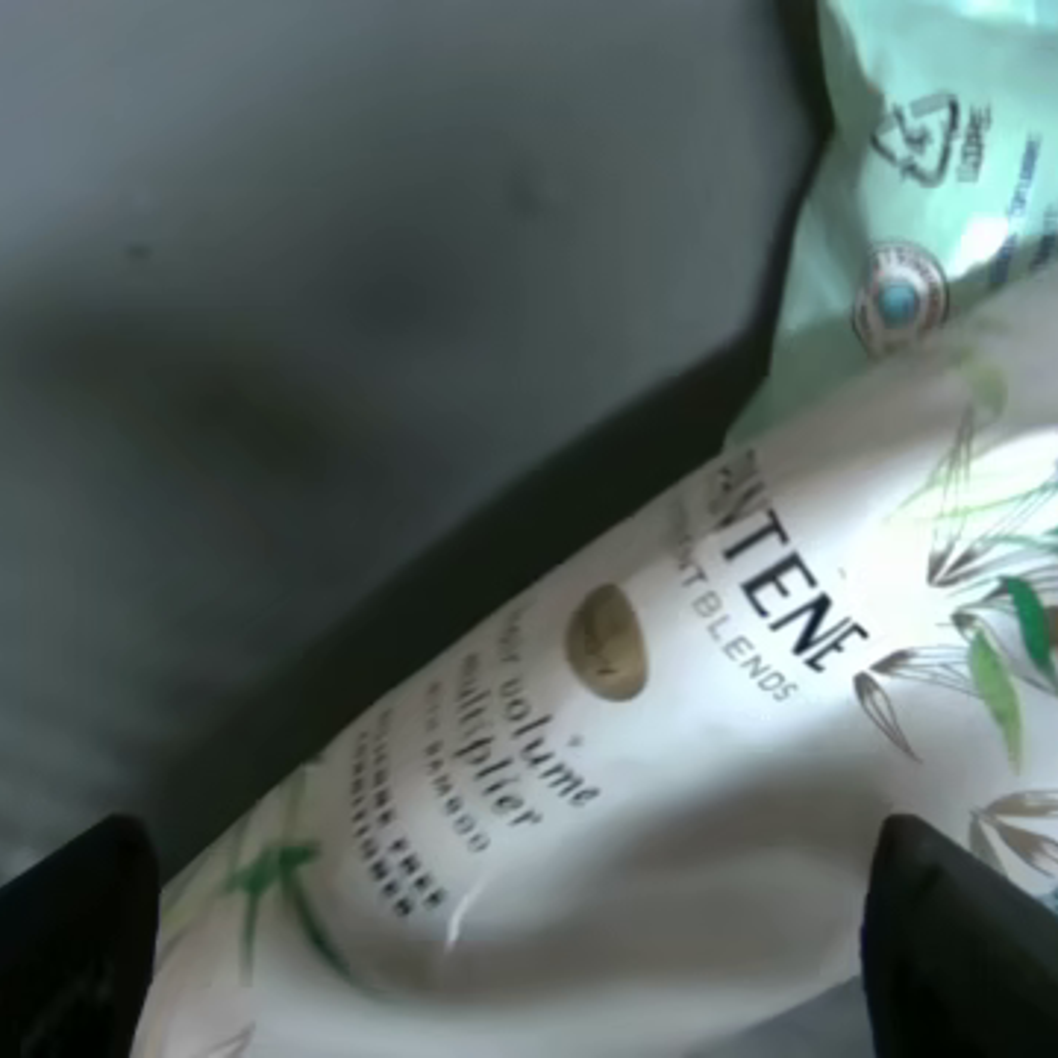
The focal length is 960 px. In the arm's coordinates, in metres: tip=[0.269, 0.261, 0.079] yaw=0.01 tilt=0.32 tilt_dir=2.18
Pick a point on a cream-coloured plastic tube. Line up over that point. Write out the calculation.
Cream-coloured plastic tube: pixel (1024, 606)
Where the gripper would land: (493, 844)
Error right in the image ≈ 0.050 m
Error up in the image ≈ 0.027 m
Image right, in the arm's axes = (cos(yaw), sin(yaw)) = (cos(0.01), sin(0.01)) = (1.000, 0.010)
Image up, in the arm's axes = (-sin(yaw), cos(yaw)) = (-0.010, 1.000)
Move = error right · image right + error up · image up = 0.050 · (1.000, 0.010) + 0.027 · (-0.010, 1.000) = (0.050, 0.028) m
New position = tip + move = (0.269, 0.261) + (0.050, 0.028) = (0.319, 0.289) m
Distance to move = √(0.050² + 0.028²) = 0.057 m
Lined up before moving (within 0.02 m)? 0.057 ≥ 0.02, so no
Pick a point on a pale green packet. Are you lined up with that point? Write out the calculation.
Pale green packet: pixel (1030, 107)
Where the gripper would land: (493, 844)
Error right in the image ≈ 0.056 m
Error up in the image ≈ 0.079 m
Image right, in the arm's axes = (cos(yaw), sin(yaw)) = (cos(0.01), sin(0.01)) = (1.000, 0.010)
Image up, in the arm's axes = (-sin(yaw), cos(yaw)) = (-0.010, 1.000)
Move = error right · image right + error up · image up = 0.056 · (1.000, 0.010) + 0.079 · (-0.010, 1.000) = (0.055, 0.080) m
New position = tip + move = (0.269, 0.261) + (0.055, 0.080) = (0.324, 0.341) m
Distance to move = √(0.055² + 0.080²) = 0.097 m
Lined up (within 0.02 m)? 0.097 ≥ 0.02, so no
